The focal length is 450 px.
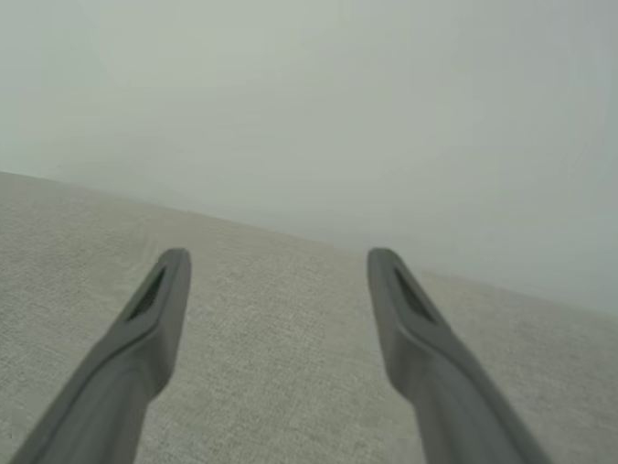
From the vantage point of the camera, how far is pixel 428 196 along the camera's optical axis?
52.7 cm

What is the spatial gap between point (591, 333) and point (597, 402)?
0.08 meters

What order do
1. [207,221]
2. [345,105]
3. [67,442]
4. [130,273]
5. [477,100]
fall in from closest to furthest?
[67,442]
[130,273]
[207,221]
[477,100]
[345,105]

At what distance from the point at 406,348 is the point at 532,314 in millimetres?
284

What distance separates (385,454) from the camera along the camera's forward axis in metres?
0.20

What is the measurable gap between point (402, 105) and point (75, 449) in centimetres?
49.1

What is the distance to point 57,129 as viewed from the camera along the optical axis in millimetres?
715

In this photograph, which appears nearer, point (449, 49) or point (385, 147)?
point (449, 49)

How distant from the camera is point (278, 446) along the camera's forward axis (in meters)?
0.20

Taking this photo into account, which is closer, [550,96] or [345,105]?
[550,96]

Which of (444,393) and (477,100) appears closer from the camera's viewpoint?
(444,393)

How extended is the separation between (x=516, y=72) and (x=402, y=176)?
15.3 cm

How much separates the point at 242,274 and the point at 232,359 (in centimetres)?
9.7

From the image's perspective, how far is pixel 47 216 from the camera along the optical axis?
0.40 metres

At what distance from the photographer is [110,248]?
1.142ft

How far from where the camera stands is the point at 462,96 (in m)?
0.48

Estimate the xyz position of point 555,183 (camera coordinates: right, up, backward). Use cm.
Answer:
(25.2, 5.0, -47.5)

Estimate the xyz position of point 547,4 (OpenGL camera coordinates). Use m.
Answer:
(0.218, 0.209, -0.421)

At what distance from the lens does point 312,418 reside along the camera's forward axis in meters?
0.21

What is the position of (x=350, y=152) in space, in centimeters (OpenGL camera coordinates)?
(4.9, 9.6, -54.1)

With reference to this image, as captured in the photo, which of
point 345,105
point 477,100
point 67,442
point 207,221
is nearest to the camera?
point 67,442

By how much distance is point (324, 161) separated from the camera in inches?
21.95

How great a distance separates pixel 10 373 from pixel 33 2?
0.65 m
